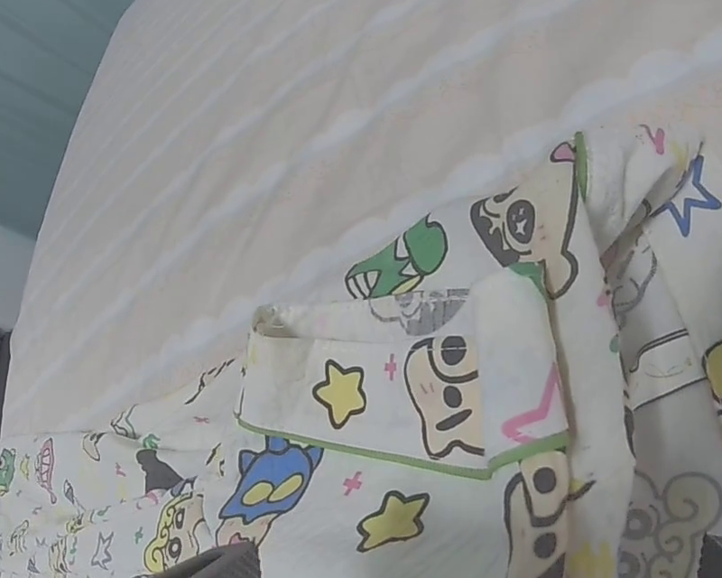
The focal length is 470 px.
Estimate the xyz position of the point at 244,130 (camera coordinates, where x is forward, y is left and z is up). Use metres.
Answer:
(0.319, 0.082, 0.108)

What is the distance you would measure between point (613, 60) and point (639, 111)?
0.098 ft

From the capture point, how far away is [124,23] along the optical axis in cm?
104.0

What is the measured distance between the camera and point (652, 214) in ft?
0.404

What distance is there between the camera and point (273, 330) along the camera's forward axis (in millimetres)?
176

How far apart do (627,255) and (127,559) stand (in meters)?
0.251

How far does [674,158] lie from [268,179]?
0.709 ft

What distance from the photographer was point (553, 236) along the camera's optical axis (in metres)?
0.105

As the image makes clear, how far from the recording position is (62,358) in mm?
422

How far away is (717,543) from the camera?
0.214 feet

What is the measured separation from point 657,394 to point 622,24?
0.490 feet

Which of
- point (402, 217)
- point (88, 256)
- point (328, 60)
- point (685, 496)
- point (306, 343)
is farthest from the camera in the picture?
point (88, 256)

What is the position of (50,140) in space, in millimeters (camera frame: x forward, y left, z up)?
(1738, 1270, 593)

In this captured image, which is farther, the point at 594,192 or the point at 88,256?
the point at 88,256

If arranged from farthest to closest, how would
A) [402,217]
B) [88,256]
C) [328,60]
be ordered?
[88,256] → [328,60] → [402,217]

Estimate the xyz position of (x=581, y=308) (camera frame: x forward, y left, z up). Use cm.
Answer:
(9.5, -4.8, -0.4)

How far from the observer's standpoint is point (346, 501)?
13.3cm

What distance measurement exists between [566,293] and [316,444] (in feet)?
0.319

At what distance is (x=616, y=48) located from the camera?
15.5cm

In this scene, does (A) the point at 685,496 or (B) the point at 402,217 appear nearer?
(A) the point at 685,496

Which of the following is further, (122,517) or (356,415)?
(122,517)

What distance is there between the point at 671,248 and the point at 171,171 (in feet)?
1.224

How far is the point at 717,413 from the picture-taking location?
93 millimetres
